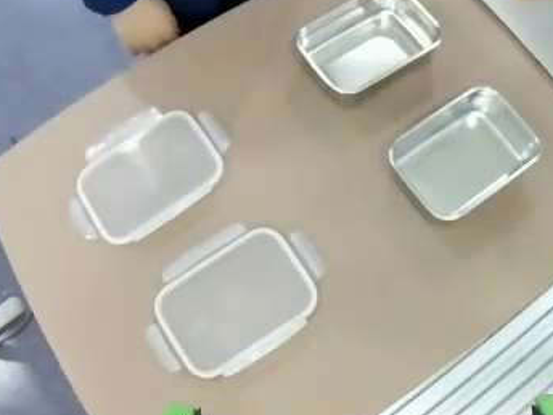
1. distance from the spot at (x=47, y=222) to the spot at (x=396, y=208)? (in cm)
Looks like 47.7 cm.
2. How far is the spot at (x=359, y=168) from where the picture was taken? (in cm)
Its depth is about 76.7 cm.
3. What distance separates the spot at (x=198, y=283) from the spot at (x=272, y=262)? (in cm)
About 9.8 cm.
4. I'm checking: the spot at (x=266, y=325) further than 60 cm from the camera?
Yep.
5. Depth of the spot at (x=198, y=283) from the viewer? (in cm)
Roughly 73.3 cm from the viewpoint.
